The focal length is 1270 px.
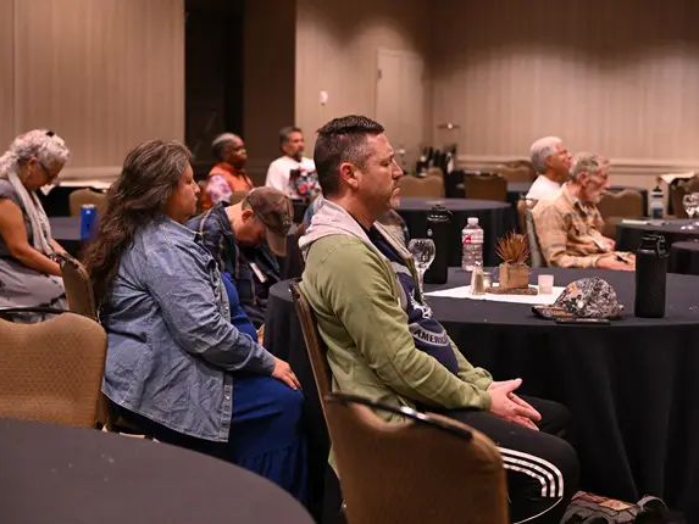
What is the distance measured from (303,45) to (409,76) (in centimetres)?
265

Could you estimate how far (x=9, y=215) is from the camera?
19.4ft

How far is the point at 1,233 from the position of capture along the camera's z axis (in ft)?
19.6

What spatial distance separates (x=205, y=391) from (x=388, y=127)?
41.0 ft

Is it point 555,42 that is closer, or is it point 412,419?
point 412,419

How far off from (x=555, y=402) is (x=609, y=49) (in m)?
13.3

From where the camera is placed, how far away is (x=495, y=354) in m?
3.81

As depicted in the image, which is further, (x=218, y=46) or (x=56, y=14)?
(x=218, y=46)

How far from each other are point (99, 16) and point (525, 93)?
24.1 ft

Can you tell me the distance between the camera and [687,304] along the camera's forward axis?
167 inches

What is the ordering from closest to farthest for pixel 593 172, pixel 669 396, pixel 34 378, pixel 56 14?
pixel 34 378 < pixel 669 396 < pixel 593 172 < pixel 56 14

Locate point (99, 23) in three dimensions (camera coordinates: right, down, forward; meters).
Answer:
(-2.16, -2.06, 10.93)

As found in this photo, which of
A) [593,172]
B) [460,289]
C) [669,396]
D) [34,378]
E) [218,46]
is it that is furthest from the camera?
[218,46]

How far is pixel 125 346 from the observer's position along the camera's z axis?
384 centimetres

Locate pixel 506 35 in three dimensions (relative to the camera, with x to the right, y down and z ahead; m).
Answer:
(2.08, -2.99, 16.79)

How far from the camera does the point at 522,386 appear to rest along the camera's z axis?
3831 mm

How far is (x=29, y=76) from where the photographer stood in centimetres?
1008

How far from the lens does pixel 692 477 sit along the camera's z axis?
3.88 m

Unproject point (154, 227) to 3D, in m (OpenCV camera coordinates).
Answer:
(-0.60, -0.11, 3.89)

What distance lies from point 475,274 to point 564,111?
1251 centimetres

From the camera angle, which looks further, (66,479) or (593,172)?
(593,172)

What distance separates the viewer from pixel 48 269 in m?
6.04

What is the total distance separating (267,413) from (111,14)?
7883 millimetres
